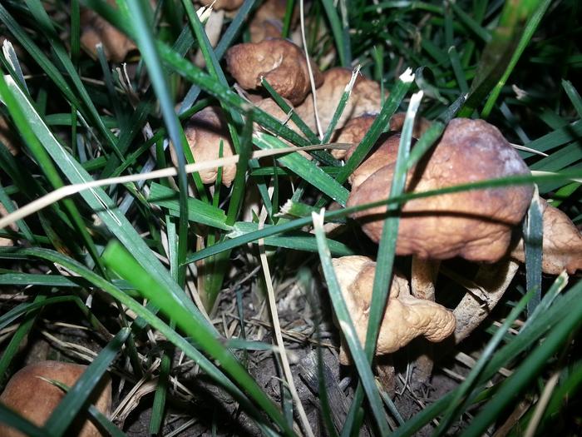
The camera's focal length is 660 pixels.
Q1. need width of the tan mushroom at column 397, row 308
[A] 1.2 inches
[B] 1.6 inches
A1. [A]

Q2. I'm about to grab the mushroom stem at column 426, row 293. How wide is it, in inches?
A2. 0.2 inches.

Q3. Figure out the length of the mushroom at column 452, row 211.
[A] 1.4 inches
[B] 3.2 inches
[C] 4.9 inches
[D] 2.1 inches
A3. [D]

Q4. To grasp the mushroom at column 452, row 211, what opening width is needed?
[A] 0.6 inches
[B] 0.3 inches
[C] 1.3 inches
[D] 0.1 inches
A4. [C]

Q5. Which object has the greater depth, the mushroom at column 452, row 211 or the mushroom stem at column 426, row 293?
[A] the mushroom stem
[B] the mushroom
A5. [A]

